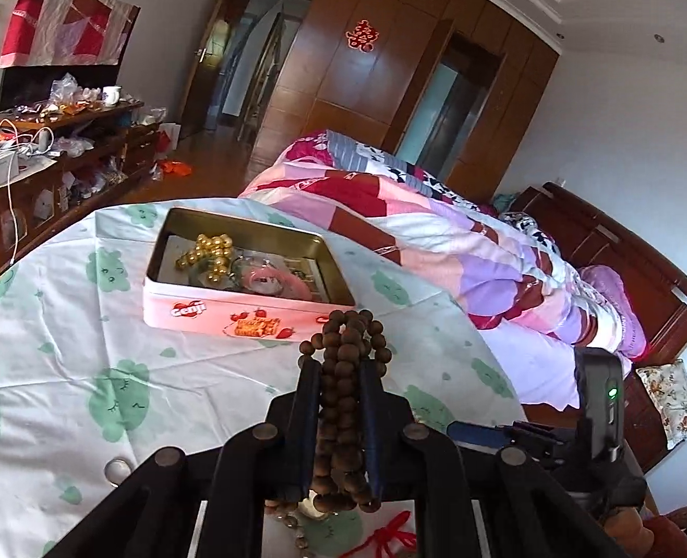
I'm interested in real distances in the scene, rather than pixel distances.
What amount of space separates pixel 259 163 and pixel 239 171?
46.7 centimetres

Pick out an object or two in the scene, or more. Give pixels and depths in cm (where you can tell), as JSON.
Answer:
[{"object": "pink tin", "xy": [239, 303], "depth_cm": 26.0}, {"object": "red string", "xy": [385, 543]}, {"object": "tin we see gold balls", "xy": [208, 256], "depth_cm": 32.2}, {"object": "small ring", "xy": [117, 470]}]

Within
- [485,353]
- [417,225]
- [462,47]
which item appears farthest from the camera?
[462,47]

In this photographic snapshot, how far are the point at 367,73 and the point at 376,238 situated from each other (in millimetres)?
2722

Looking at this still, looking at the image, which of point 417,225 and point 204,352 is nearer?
point 204,352

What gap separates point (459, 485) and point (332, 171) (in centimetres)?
108.0

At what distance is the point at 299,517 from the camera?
6.38 inches

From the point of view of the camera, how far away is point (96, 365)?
18.1cm

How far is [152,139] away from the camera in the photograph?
164.3 centimetres

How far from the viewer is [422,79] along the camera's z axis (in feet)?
8.416

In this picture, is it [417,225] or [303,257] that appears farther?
[417,225]

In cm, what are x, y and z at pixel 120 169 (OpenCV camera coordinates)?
(-124.4, -62.6, 140.2)

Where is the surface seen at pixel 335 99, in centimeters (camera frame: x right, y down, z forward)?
(-6.8, -175.5, 279.5)

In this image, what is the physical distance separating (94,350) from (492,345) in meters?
0.950

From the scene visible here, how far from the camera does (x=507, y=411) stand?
316mm

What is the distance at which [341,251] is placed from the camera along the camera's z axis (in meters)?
0.494

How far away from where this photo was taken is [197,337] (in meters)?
0.255

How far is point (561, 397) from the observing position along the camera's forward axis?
1.076m
